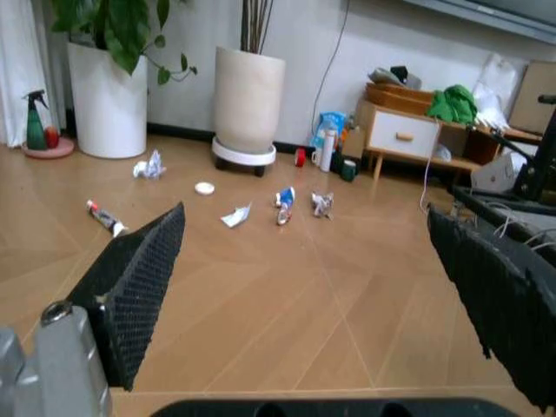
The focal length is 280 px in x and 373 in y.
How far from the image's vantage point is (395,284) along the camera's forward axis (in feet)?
3.43

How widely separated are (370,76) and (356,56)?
18.4 cm

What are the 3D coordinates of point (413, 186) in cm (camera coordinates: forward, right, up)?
(207.5, 103.6, 13.1)

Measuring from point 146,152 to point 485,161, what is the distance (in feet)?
7.90

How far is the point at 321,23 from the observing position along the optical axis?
6.337ft

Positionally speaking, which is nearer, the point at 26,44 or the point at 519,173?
the point at 26,44

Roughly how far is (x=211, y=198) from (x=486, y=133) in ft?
6.20

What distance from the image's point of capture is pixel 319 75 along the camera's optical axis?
6.655ft

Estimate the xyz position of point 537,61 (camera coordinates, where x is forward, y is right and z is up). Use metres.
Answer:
(2.216, 2.112, 0.897)

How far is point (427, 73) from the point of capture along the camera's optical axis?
213.4 centimetres

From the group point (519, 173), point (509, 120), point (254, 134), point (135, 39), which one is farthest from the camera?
point (509, 120)

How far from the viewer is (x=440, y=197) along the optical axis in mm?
1975

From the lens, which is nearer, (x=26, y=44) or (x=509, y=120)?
(x=26, y=44)

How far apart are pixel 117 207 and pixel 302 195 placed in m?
0.91

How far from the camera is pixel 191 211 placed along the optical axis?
1201 millimetres

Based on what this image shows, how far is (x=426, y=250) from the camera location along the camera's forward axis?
51.50 inches

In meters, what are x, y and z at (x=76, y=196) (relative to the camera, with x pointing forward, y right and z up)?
(1.125, -0.813, 0.040)

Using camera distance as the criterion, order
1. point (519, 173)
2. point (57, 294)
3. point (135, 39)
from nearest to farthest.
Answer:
point (57, 294) < point (135, 39) < point (519, 173)

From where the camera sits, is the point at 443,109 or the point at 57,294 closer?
the point at 57,294

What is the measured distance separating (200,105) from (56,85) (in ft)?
2.70

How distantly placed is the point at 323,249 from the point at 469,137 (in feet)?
6.14

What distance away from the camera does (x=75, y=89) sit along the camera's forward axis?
140.1 centimetres

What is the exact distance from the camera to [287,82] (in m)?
2.01
